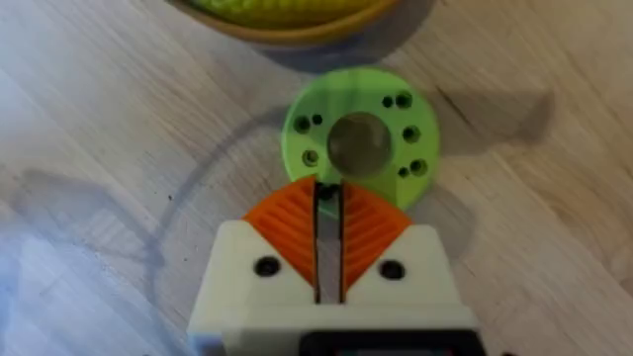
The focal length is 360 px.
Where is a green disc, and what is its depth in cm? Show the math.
Position in the image: (361, 133)
Edge pixels: (289, 112), (437, 152)
Span in the image = √((437 - 289)² + (152 - 112)²) = 153 px
Physical span ≈ 8.5 cm
Depth = focal length · physical span / span in the image = 360 · 8.5 / 153 = 20.0 cm
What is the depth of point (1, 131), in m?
0.23
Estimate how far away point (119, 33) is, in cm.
21.5
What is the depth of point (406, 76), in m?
0.21
